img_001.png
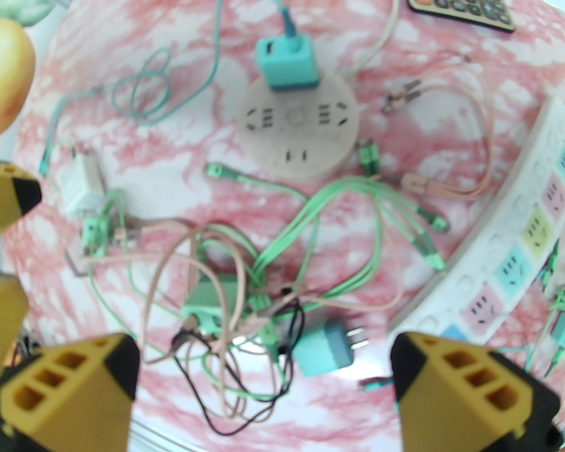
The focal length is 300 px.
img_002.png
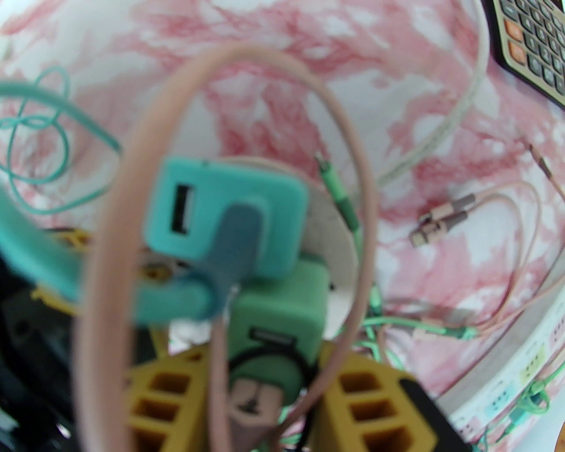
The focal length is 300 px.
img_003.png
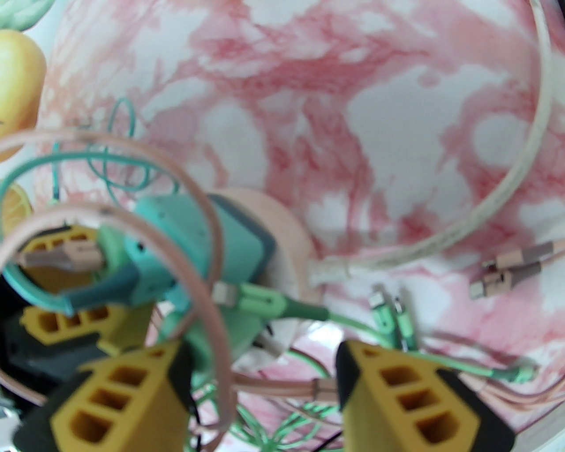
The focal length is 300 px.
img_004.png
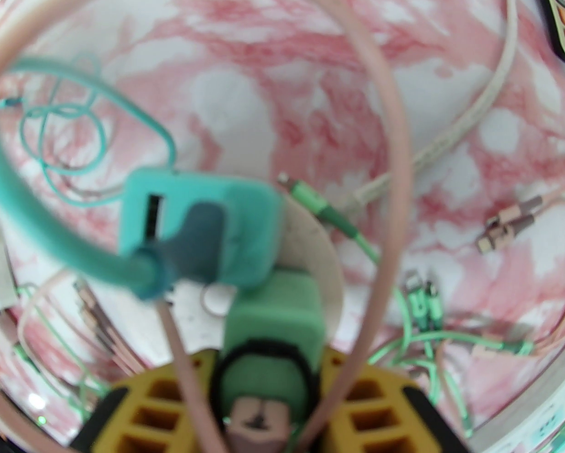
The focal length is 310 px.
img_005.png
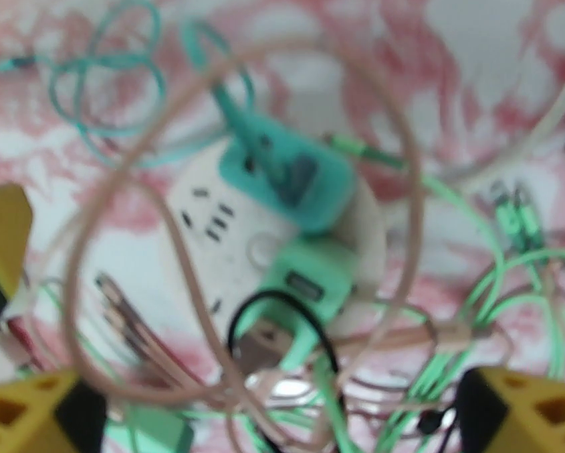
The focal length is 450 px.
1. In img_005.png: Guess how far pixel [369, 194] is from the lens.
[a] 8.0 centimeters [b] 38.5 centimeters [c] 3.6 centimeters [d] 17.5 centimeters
d
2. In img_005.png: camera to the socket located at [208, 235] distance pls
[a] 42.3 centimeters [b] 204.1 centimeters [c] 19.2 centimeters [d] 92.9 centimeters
c
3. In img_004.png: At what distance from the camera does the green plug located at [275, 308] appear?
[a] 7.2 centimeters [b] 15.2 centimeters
a
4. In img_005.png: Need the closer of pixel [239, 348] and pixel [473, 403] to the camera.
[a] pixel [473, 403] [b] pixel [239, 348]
a
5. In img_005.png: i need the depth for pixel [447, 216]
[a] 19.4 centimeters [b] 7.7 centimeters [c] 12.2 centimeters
a
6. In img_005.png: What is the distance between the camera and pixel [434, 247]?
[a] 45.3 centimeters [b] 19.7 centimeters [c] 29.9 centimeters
b
